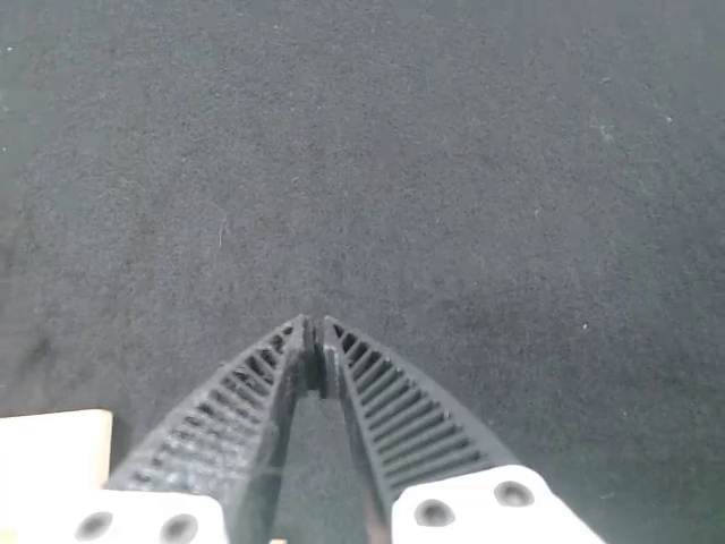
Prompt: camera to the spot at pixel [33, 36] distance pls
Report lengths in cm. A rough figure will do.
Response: 25 cm

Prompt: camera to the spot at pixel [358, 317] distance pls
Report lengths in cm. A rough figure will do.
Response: 19 cm

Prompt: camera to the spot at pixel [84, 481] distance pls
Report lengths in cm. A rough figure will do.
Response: 17 cm

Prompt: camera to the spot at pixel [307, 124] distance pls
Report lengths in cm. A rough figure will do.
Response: 22 cm

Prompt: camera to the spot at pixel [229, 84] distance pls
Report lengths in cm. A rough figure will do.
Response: 23 cm

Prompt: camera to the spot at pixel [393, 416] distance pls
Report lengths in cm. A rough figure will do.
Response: 10 cm

